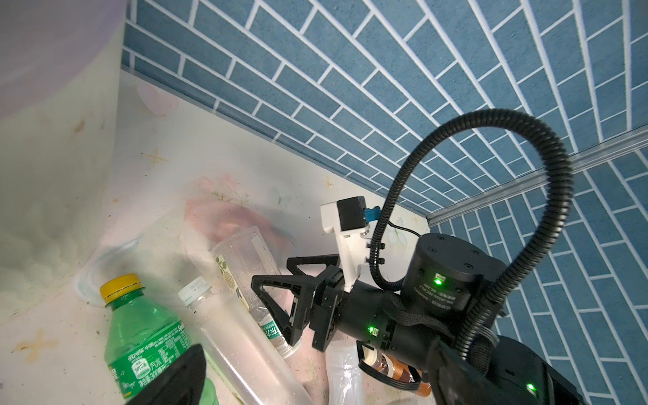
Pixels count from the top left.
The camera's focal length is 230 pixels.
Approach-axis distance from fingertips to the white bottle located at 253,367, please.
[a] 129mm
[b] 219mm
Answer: a
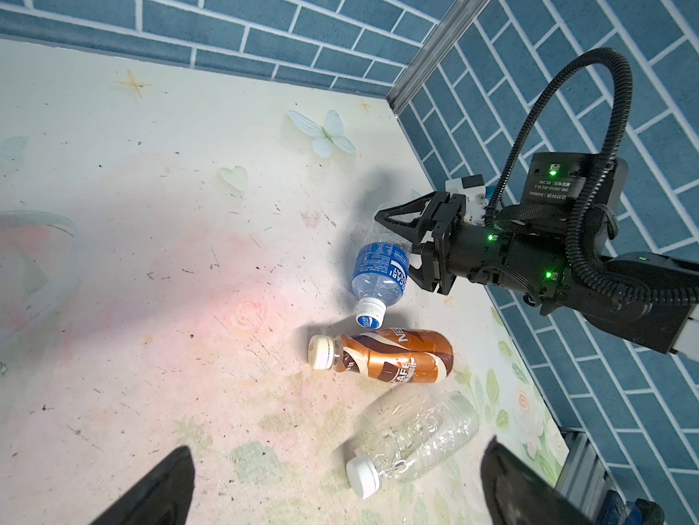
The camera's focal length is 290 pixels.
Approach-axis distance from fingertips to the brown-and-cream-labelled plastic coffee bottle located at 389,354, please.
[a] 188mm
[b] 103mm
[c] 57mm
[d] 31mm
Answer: a
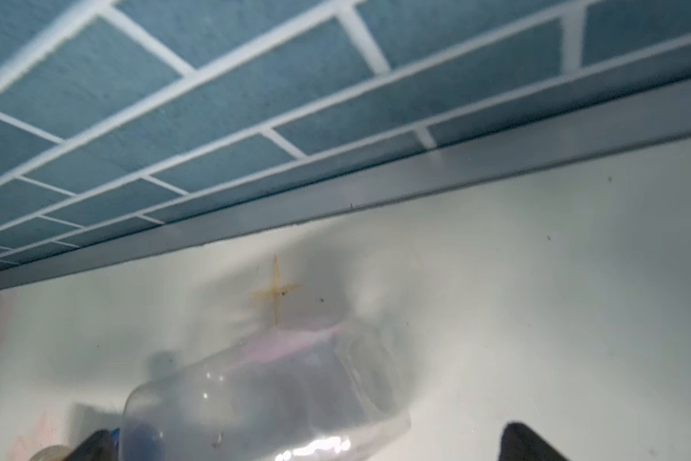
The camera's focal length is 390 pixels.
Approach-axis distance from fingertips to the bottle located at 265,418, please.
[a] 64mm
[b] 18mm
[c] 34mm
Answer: c
